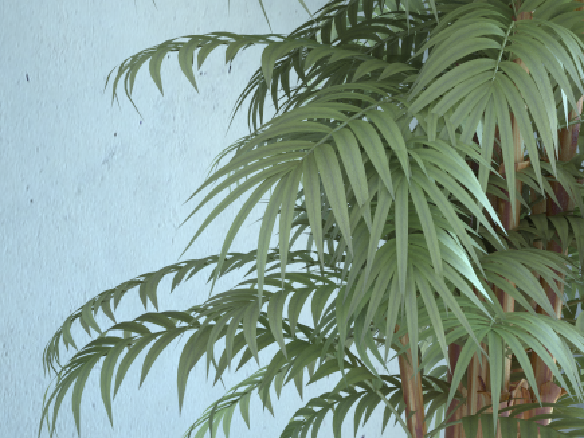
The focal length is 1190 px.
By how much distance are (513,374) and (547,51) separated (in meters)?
0.43

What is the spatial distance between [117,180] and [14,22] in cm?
36

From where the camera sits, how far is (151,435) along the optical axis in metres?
2.34

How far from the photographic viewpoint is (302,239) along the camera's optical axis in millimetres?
2564

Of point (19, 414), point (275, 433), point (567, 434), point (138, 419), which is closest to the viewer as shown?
point (567, 434)

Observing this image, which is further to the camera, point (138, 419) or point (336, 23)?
point (138, 419)

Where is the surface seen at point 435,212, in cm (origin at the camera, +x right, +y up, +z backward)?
(12, 1, -104)

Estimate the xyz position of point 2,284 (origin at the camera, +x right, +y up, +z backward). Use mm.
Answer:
(-521, -117, -2122)

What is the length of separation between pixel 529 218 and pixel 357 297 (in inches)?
16.9

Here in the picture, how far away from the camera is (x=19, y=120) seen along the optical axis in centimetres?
213

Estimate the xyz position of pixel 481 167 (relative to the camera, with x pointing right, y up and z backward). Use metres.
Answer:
(0.16, 0.05, -1.05)

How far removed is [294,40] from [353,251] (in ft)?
1.01

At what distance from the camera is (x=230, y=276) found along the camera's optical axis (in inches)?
96.3

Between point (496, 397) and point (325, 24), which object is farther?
point (325, 24)

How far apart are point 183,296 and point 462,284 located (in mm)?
1460

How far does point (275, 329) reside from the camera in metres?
1.11

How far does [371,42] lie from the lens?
67.8 inches

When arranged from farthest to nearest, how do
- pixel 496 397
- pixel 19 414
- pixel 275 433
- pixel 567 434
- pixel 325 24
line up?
pixel 275 433
pixel 19 414
pixel 325 24
pixel 567 434
pixel 496 397

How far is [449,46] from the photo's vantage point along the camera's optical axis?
1.10 meters

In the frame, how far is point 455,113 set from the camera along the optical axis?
3.45 ft

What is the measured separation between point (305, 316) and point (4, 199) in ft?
2.47

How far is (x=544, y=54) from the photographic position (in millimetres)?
1088
